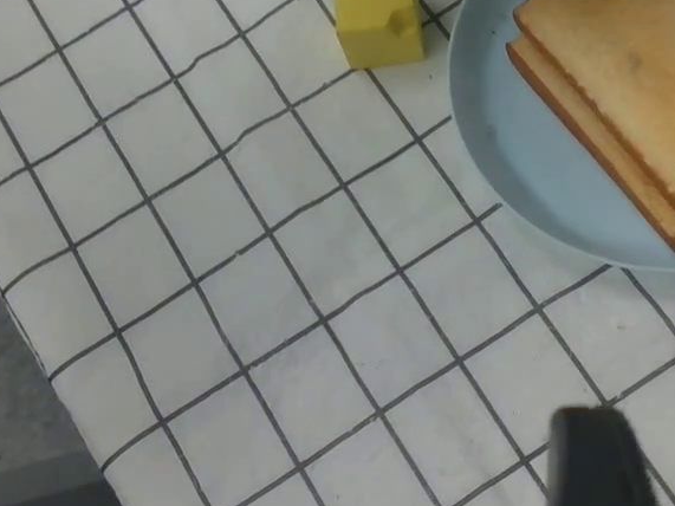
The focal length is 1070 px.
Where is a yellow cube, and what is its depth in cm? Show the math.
Location: (380, 33)
Edges: (335, 20), (418, 7)
Apparent span = sqrt((418 - 335)**2 + (20 - 7)**2) = 84 px
True span ~ 3.7 cm
Distance from the camera = focal length * true span / apparent span = 1070 * 3.7 / 84 = 47.1 cm
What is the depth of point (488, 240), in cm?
46.4
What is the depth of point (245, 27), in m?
0.520
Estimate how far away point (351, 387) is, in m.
0.451
